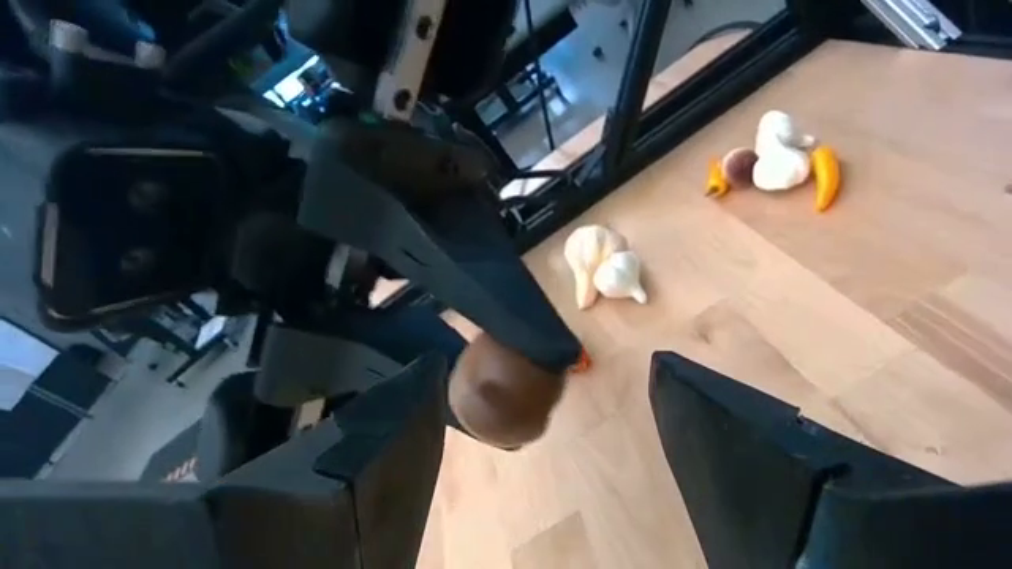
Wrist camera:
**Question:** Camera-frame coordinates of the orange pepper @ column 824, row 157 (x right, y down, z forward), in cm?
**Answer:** [21.1, -8.9, 34.1]

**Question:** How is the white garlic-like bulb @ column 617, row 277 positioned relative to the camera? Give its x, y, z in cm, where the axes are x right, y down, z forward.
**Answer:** [7.7, -0.9, 37.0]

